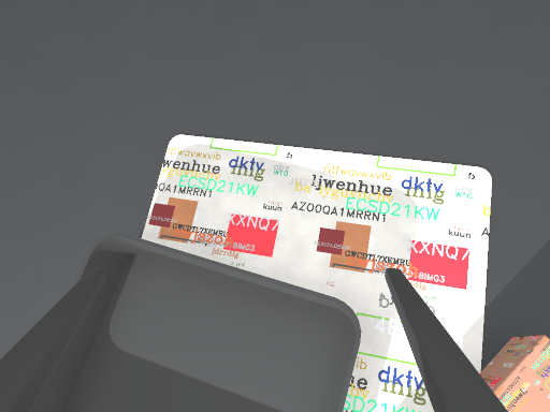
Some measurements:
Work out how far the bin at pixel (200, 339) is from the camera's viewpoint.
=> 43.4 cm.
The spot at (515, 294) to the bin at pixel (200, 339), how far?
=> 30.4 cm.
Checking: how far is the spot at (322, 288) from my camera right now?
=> 43.2 cm.
